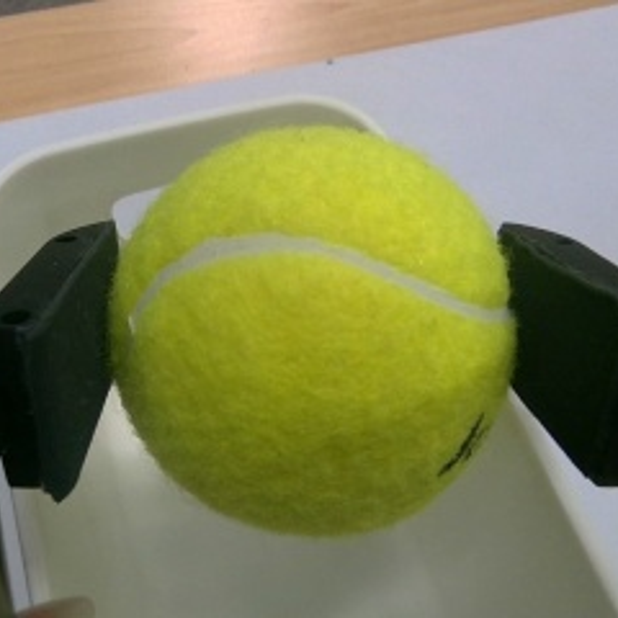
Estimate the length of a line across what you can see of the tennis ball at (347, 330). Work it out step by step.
Actual size ~ 6.8 cm
Endpoints: (112, 330), (513, 330)
Size in the image = 513 - 112 = 401 px
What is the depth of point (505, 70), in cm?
28.6
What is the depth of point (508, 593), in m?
0.128
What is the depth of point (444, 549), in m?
0.160
